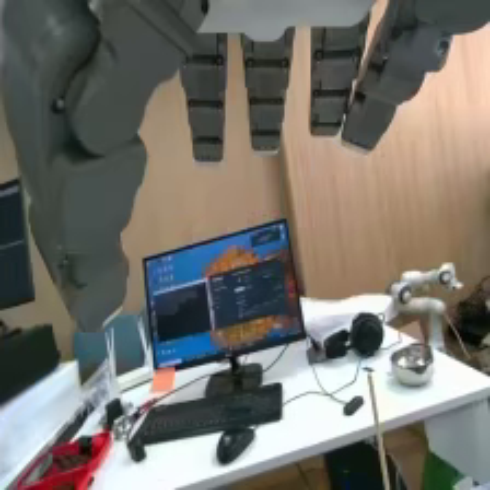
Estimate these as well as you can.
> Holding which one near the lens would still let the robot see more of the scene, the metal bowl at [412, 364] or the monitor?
The metal bowl
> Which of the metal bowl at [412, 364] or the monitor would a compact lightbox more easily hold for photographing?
The metal bowl
